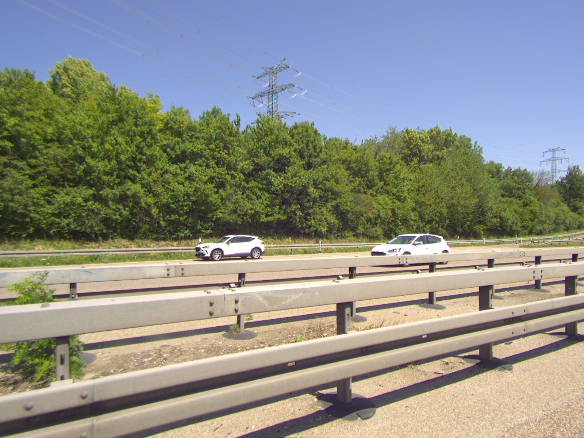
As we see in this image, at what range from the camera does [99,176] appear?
2351cm

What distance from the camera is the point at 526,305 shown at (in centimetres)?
695

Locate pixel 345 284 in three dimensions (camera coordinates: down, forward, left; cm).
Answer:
(105, 597, -88)

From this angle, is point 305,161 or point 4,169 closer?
point 4,169

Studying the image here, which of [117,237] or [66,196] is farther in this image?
[117,237]

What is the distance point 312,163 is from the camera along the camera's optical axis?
3707 centimetres

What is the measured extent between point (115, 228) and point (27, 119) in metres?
8.57

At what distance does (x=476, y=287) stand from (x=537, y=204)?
8896 cm

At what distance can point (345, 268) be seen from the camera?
236 inches

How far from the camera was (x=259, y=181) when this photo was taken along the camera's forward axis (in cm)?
3316

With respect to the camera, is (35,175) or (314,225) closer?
(35,175)

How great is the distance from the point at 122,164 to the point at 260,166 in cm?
1343

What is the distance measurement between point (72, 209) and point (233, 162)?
13233 millimetres

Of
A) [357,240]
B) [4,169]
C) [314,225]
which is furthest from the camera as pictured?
[314,225]

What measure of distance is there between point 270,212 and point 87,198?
15.6 metres

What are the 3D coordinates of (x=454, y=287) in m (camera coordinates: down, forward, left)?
(0.66, 3.64, -1.64)

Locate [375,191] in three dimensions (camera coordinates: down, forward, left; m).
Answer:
(-3.34, 45.93, -10.57)

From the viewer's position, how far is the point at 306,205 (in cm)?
3522

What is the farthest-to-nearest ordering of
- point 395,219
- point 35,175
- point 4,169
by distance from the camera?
point 395,219 → point 35,175 → point 4,169

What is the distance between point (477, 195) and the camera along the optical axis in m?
56.0

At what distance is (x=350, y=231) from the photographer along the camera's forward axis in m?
40.7

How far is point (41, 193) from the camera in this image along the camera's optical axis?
22849 millimetres

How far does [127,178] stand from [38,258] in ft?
27.6
